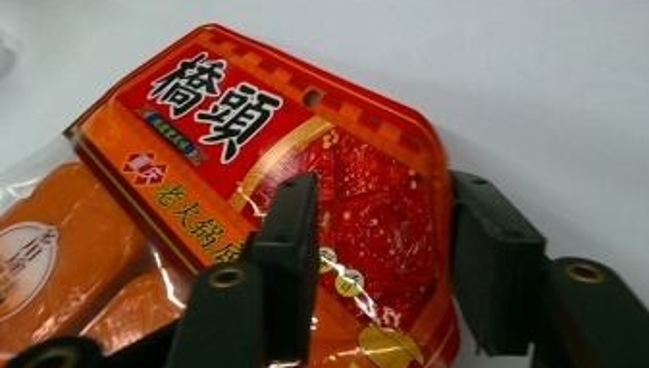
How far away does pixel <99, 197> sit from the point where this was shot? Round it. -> 16 cm
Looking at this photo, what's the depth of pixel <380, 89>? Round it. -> 17 cm
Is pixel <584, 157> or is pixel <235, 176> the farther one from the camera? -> pixel <235, 176>
